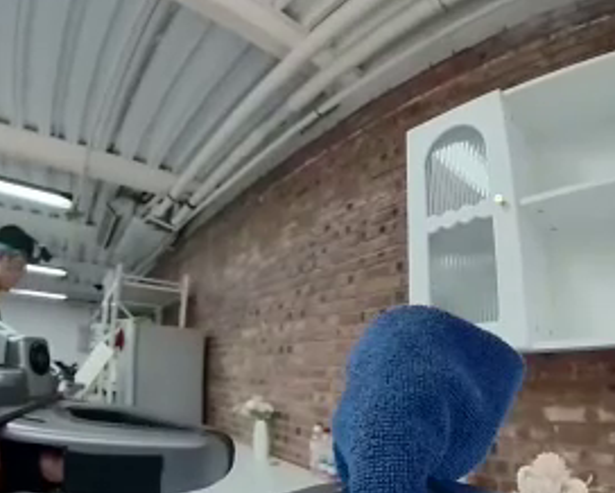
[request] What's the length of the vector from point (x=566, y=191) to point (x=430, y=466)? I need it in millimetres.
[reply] About 706 millimetres, straight-line.
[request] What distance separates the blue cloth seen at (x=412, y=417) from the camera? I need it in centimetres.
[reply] It's roughly 9 centimetres from the lens.
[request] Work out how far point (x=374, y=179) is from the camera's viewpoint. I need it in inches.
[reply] Approximately 60 inches.
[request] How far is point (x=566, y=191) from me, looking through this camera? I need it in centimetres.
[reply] 57 centimetres, roughly.
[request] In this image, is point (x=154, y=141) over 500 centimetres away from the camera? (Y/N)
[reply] N
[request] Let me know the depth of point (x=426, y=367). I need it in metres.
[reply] Point (x=426, y=367) sits about 0.10 metres away.
